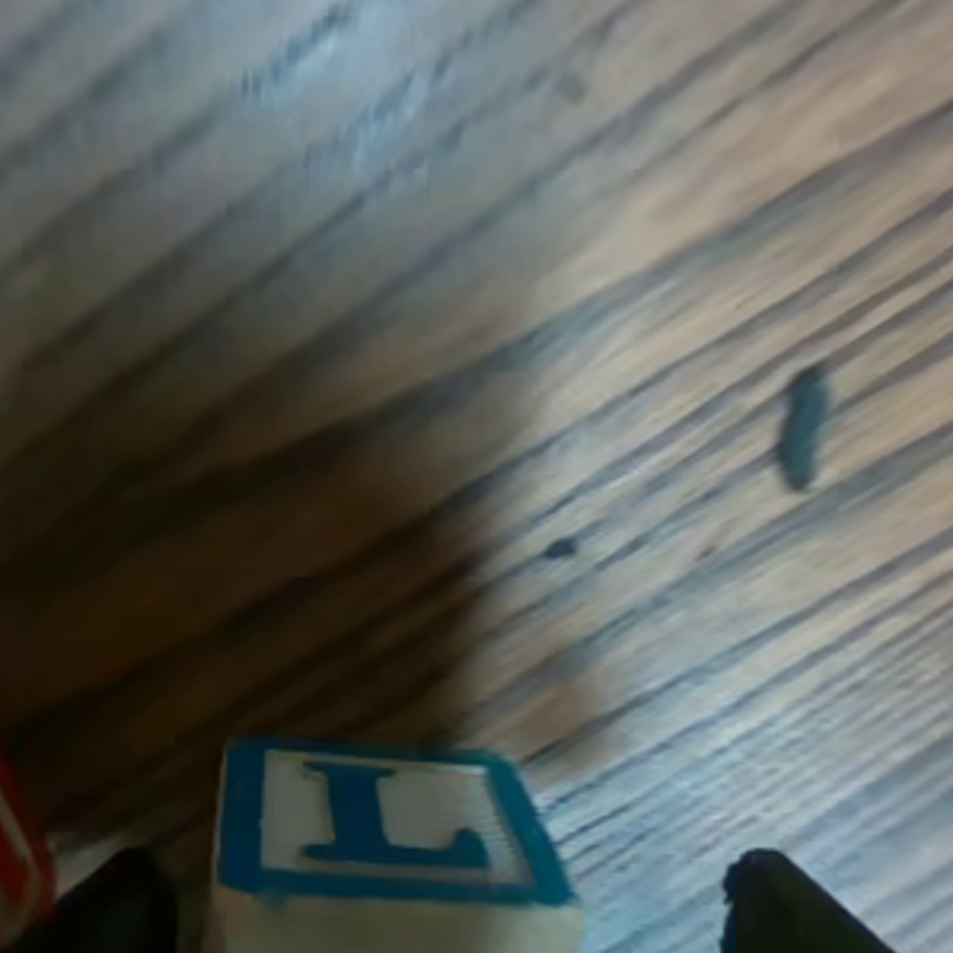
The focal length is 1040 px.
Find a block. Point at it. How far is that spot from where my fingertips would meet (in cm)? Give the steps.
Where the fingertips would meet: pixel (423, 907), depth ≈ 9.5 cm
Block: pixel (390, 935), depth ≈ 8.0 cm
Forward = object depth − fingertip depth = 8.0 − 9.5 = -1.5 cm
Right of the fingertips ≈ -0.2 cm
Down from the fingertips ≈ -0.3 cm
Straight-line distance = √(forward² + right² + down²) = √((-1.5)² + (-0.2)² + (-0.3)²) = 1.5 cm
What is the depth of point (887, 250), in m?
0.105
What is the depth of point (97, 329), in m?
0.096
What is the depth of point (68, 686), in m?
0.103
